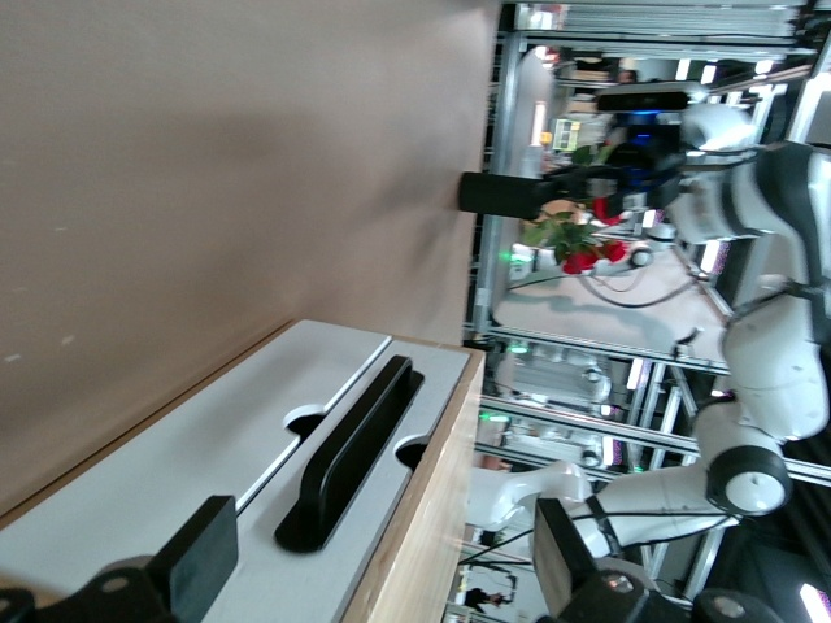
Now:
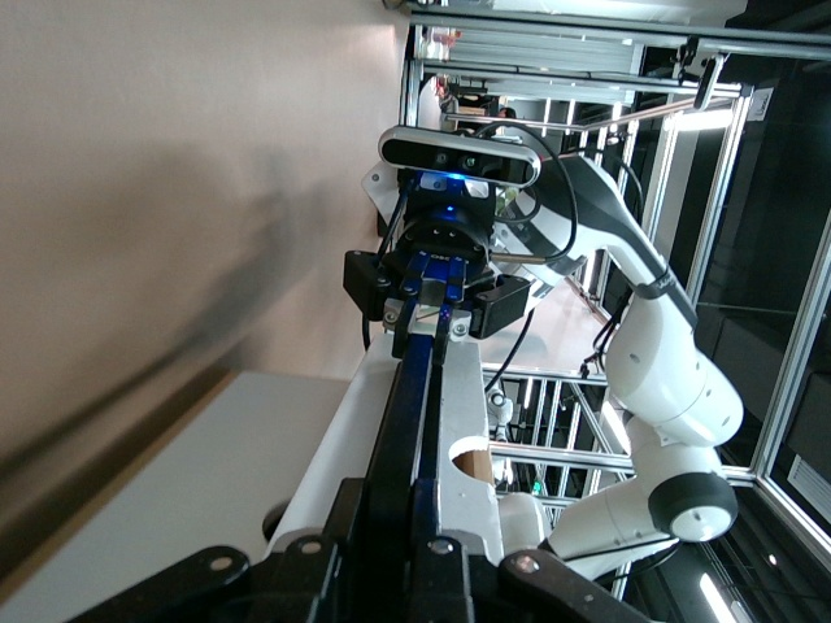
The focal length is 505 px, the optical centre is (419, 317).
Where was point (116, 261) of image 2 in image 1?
[210, 232]
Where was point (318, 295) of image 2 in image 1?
[386, 261]
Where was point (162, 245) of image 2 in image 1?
[243, 221]
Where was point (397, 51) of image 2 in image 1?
[486, 29]
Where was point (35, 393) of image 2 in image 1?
[159, 313]
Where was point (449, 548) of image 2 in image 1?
on the gripper
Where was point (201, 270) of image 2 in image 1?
[274, 238]
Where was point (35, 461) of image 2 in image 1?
[158, 355]
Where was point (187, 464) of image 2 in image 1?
[252, 373]
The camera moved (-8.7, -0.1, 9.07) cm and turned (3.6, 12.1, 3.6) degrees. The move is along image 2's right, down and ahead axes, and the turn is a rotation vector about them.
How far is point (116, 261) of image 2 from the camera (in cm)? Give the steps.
Same point in image 1: (210, 232)
Lens distortion: small
Corrected for the turn = (210, 232) rotated by (-3.6, -12.1, -3.6) degrees = (69, 274)
Shift in x = 69 - 116 = -47 px
Pixels from centre = 69 - 419 = -350 px
Depth = (focal length * move right - pixels from centre * move ahead) / shift = (505 * (-8.7) - (-350) * 9.07) / (-47) = (-4393.5 - (-3174.5)) / (-47) = -1219 / (-47) = 25.9 cm
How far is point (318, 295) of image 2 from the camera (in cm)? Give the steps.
Same point in image 1: (386, 261)
Lens distortion: small
Corrected for the turn = (386, 261) rotated by (-3.6, -12.1, -3.6) degrees = (274, 297)
Shift in x = 274 - 318 = -44 px
Pixels from centre = 274 - 419 = -145 px
Depth = (focal length * move right - pixels from centre * move ahead) / shift = (505 * (-8.7) - (-145) * 9.07) / (-44) = (-4393.5 - (-1315.15)) / (-44) = -3078.35 / (-44) = 70.0 cm
